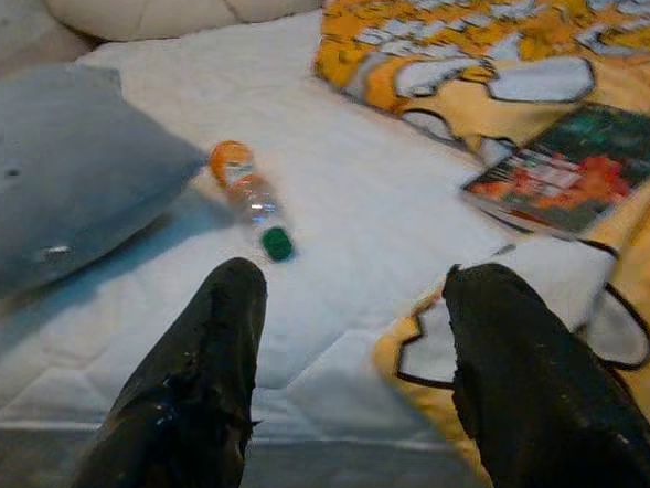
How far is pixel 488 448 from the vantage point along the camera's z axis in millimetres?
79

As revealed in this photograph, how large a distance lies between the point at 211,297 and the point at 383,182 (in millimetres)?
468

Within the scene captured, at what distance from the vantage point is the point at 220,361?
0.069 m

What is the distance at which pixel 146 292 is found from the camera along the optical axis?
1.485 ft

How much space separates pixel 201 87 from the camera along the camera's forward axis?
0.901 meters

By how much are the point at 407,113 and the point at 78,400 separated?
19.97 inches

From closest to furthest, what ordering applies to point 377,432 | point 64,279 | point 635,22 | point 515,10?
point 377,432, point 64,279, point 635,22, point 515,10

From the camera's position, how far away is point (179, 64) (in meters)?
1.053

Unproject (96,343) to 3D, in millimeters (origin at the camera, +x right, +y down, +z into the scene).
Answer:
(-215, 94, 430)

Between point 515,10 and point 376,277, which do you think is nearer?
point 376,277

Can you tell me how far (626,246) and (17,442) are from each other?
57.3 cm

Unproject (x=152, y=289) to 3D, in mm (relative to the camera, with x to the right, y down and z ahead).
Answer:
(-171, 46, 453)

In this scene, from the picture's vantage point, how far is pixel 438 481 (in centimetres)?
44.2

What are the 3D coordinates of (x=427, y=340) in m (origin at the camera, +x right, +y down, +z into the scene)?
(0.081, 0.077, 0.366)

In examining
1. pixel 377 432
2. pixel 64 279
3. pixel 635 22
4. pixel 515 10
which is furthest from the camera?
pixel 515 10

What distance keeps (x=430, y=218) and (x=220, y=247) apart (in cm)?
22.1

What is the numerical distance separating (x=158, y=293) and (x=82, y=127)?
18.1 cm

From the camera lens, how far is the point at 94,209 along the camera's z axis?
42.5cm

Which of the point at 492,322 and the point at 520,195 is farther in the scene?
the point at 520,195

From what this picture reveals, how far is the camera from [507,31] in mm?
857

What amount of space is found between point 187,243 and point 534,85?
0.437 metres

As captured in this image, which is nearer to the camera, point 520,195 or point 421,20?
point 520,195

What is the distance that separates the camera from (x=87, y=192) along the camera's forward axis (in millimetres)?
424
